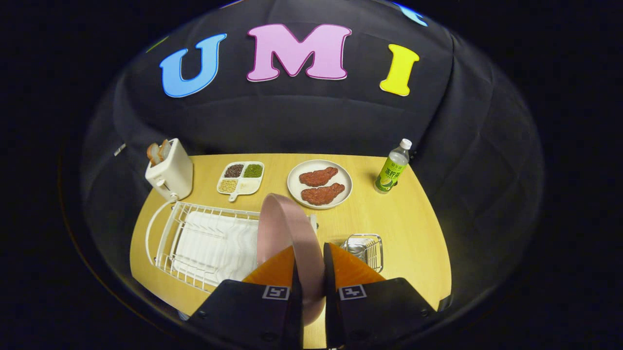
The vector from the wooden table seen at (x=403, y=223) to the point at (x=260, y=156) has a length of 56.6 centimetres.
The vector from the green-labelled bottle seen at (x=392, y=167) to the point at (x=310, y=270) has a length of 39.0 centimetres.
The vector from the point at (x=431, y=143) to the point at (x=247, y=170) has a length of 92.7 centimetres.
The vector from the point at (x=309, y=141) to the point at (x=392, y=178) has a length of 38.0 centimetres.
